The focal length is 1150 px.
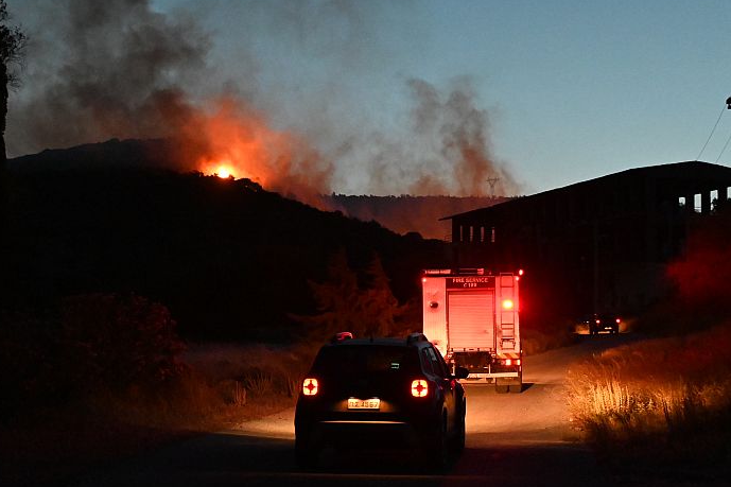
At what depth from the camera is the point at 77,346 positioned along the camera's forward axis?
19.9 metres

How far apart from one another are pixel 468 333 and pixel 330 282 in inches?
611

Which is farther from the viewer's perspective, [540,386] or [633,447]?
[540,386]

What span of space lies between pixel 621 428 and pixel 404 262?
59801 mm

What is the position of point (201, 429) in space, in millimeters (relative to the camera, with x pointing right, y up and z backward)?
(-2912, -3289, -20401)

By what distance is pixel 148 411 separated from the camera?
69.0 feet

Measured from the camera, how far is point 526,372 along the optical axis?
38399 millimetres

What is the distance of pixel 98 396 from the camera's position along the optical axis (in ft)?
67.3

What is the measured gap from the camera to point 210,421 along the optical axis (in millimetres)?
21510

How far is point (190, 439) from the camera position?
61.0 ft

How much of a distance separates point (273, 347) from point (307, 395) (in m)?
41.8

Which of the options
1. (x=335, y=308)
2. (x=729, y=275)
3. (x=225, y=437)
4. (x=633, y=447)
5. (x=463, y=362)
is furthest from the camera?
(x=729, y=275)

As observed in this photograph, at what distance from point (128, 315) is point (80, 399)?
10.2ft

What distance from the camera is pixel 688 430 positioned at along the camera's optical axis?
16.9 metres

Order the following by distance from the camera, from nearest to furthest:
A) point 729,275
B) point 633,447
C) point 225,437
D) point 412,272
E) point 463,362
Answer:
point 633,447
point 225,437
point 463,362
point 729,275
point 412,272

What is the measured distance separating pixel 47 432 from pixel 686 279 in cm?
4977

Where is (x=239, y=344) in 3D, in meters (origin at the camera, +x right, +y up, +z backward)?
(-6.52, -5.21, -59.51)

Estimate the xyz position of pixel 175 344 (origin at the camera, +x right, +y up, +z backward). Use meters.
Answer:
(-3.90, -2.07, -23.70)

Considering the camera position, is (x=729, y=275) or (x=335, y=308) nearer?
(x=335, y=308)

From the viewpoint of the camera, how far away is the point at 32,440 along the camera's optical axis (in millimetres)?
16407

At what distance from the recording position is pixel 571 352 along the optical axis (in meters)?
47.0

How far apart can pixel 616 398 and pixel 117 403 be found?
906 cm

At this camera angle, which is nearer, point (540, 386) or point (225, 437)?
point (225, 437)
